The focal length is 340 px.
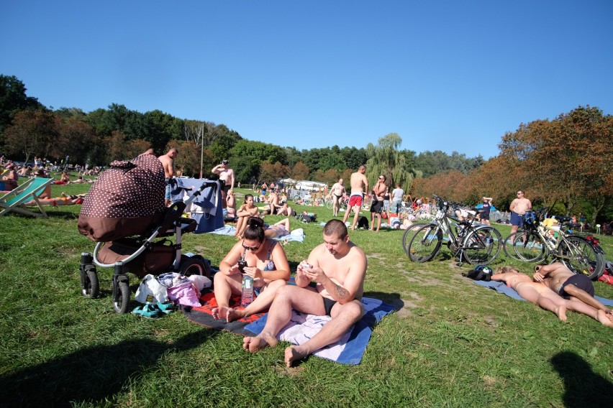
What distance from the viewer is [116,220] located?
3404 millimetres

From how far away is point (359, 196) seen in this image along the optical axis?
11742mm

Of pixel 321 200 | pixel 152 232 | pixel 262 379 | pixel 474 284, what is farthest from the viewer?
pixel 321 200

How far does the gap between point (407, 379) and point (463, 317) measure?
1.90 metres

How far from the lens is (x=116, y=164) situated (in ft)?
11.8

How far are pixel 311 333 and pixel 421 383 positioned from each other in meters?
1.05

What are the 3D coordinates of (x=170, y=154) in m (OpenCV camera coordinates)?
(-3.03, -1.10, 7.51)

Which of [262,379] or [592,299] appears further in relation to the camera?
[592,299]

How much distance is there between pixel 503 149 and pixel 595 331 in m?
33.8

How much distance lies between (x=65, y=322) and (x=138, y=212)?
1.20 meters

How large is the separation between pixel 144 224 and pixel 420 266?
541cm

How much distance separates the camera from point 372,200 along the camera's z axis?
12.0 meters

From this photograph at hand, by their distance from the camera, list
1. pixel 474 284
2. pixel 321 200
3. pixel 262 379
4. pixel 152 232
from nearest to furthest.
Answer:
pixel 262 379
pixel 152 232
pixel 474 284
pixel 321 200

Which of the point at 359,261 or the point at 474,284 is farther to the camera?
the point at 474,284

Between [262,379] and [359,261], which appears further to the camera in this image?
[359,261]

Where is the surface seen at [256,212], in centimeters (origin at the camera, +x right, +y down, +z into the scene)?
(-139, 23, 935)

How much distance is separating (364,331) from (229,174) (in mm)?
8080

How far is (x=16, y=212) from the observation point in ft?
27.2

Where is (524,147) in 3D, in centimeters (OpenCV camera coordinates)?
(1967, -510, 3050)

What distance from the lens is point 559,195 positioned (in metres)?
24.3

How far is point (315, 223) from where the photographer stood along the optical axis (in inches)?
552

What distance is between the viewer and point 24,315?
315cm

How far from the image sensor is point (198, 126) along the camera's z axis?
234 ft
